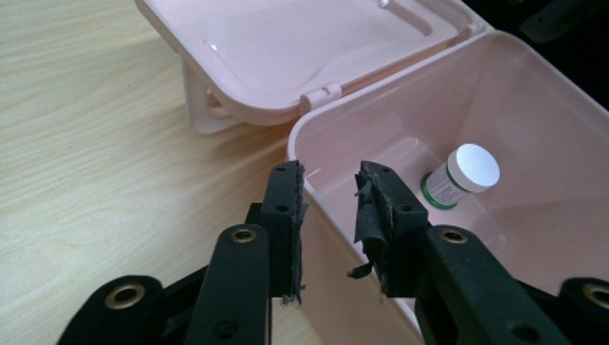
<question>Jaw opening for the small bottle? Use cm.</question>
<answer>3.5</answer>
